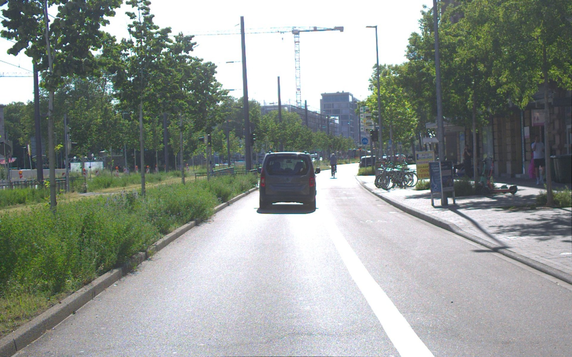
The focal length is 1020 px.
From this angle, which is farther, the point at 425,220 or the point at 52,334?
the point at 425,220

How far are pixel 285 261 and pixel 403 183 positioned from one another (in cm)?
3151

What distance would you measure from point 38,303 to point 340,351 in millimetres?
3488

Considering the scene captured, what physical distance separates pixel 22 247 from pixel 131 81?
14015 millimetres

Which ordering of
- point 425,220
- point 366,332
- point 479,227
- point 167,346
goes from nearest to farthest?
point 167,346 < point 366,332 < point 479,227 < point 425,220

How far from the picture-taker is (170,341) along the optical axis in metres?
8.82

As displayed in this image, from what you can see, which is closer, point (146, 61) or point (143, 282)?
point (143, 282)

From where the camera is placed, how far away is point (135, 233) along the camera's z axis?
14.2 meters

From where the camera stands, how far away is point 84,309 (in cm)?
1041

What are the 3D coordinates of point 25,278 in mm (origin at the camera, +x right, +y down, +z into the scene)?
(-2935, 1168, 11591)

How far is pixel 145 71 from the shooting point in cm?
2562

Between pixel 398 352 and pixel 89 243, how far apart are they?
16.4 ft

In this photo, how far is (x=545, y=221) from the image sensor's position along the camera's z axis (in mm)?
20816

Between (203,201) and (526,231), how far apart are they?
27.6 feet

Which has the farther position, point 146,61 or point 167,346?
point 146,61

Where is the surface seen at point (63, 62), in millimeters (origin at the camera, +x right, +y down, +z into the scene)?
(-3349, -1703, 15480)

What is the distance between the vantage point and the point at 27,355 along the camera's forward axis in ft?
26.2

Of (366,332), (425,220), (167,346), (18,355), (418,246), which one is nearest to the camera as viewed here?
(18,355)

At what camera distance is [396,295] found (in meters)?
11.5

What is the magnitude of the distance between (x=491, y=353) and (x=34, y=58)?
32.1 ft

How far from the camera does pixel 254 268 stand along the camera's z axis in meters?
14.4

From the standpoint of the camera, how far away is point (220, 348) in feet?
27.4

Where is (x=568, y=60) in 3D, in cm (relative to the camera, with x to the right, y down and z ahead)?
(705, -281, 2530)
